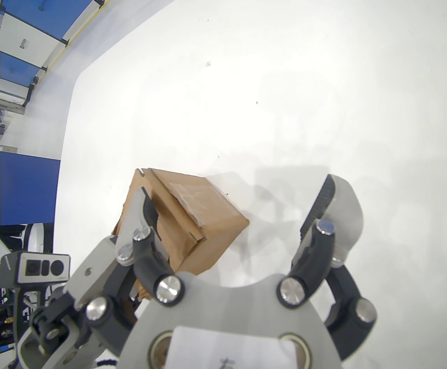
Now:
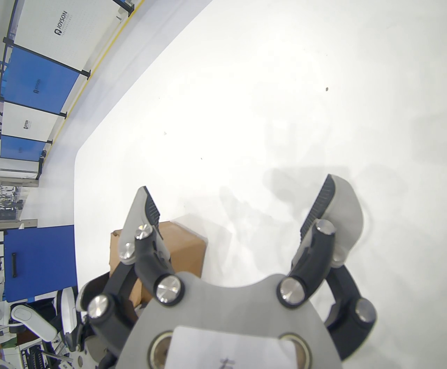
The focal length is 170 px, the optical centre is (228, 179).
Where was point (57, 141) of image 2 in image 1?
[52, 69]
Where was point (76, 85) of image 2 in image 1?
[85, 11]
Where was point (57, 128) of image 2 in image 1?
[55, 55]
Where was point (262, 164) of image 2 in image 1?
[348, 120]
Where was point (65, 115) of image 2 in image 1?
[66, 42]
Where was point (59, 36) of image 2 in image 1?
out of view
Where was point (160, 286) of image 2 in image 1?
on the gripper
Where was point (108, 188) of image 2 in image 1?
[115, 120]
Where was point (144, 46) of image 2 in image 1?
out of view
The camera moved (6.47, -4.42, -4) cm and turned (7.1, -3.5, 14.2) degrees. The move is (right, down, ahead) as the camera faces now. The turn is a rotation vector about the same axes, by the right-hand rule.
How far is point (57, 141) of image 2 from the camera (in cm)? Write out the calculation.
In image 1: (52, 69)
Lens distortion: too large to triangulate
Estimated depth: about 351.6 cm
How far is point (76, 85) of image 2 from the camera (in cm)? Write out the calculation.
In image 1: (85, 11)
Lens distortion: too large to triangulate
Estimated depth: about 289.7 cm
